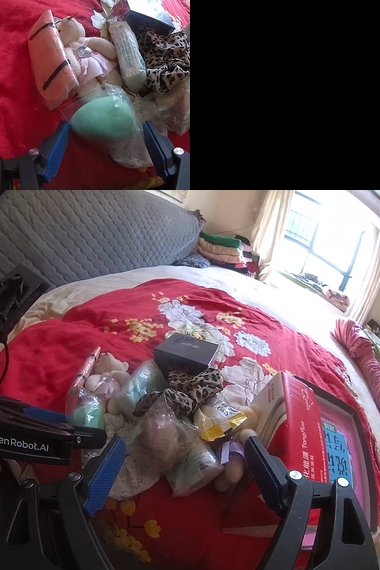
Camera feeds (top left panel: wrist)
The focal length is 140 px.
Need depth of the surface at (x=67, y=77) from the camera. 4.0 in
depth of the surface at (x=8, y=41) 5.2 in
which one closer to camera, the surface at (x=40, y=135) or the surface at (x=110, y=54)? The surface at (x=40, y=135)
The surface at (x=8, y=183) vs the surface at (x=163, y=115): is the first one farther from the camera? No
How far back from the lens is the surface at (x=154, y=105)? 5.3 in
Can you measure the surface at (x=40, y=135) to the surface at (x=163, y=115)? 4.7 in
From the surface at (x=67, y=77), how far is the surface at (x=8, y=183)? 3.4 in
